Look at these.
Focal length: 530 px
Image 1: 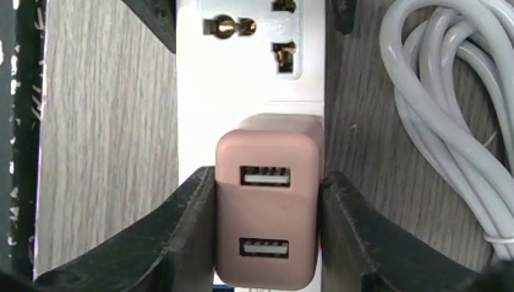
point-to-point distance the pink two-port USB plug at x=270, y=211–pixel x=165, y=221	1.4 inches.
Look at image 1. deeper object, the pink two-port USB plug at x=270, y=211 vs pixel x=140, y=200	Pixel x=140, y=200.
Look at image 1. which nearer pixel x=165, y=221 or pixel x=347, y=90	Pixel x=165, y=221.
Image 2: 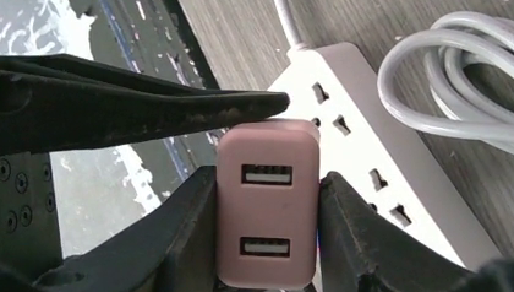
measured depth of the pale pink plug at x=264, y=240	5.3 inches.
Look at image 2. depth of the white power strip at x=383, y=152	9.3 inches.
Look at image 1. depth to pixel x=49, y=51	8.2 inches.
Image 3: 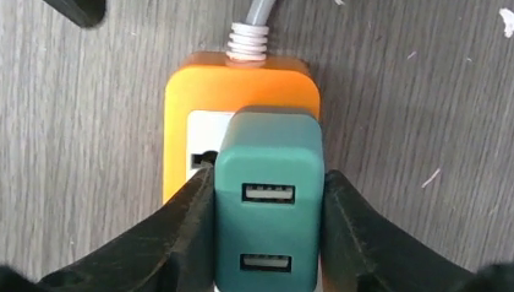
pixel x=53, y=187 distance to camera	8.1 inches.
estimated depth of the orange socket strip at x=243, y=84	6.4 inches.
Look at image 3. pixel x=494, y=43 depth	7.5 inches.
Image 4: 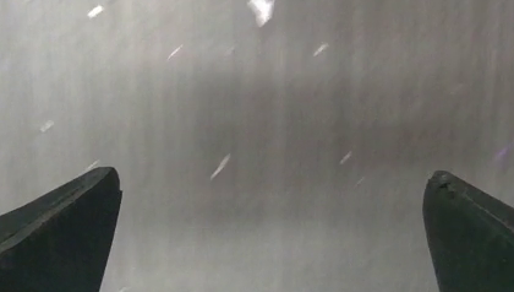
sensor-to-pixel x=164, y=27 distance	7.9 inches.
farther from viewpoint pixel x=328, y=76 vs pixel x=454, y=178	Pixel x=328, y=76.
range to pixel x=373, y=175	8.5 inches.
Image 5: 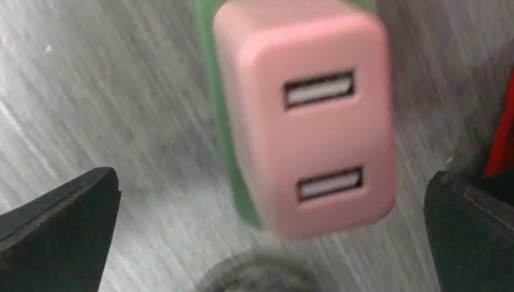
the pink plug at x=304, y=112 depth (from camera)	3.4 inches.
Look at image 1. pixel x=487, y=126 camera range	7.8 inches.
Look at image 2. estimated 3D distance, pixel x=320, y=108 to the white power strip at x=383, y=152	1.5 inches.
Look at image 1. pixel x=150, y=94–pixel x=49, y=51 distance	1.7 inches.
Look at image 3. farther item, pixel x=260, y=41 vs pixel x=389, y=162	Pixel x=389, y=162.
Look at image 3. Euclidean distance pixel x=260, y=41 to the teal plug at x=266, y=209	2.7 inches.
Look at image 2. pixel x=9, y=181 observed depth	6.0 inches.
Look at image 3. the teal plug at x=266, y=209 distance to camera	4.9 inches.
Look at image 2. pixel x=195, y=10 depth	13.7 inches.
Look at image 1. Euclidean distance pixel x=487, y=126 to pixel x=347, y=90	2.2 inches.
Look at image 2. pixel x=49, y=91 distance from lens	4.6 inches.
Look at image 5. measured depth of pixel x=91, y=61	6.0 inches.
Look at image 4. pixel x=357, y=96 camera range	8.1 inches.
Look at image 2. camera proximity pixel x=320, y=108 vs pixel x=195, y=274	Pixel x=195, y=274.
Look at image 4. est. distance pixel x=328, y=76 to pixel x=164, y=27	2.6 inches.
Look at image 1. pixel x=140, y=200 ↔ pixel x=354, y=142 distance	3.5 inches.
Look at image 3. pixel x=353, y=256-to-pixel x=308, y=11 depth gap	3.9 inches.
